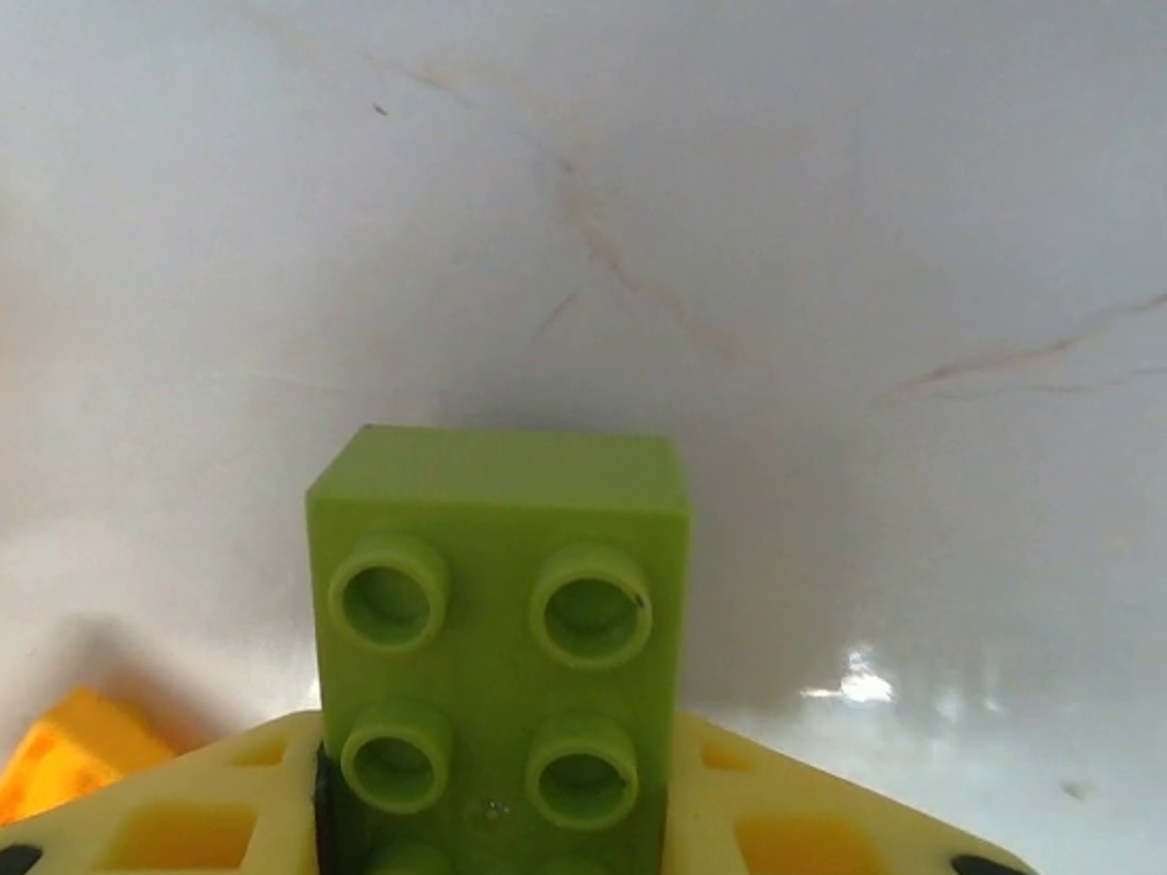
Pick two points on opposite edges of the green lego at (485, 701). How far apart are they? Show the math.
Actual size ≈ 3.1 cm
Edges: (324, 701), (674, 701)
Apparent size = 674 - 324 = 350 px
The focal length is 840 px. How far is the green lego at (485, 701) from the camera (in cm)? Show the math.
Depth = focal length * actual size / apparent size = 840 * 3.1 / 350 = 7.4 cm
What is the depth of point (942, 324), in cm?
8.8
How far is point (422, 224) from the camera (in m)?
0.096
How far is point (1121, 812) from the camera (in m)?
0.099
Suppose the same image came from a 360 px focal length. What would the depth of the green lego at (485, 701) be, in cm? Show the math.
Depth = focal length * actual size / apparent size = 360 * 3.1 / 350 = 3.2 cm
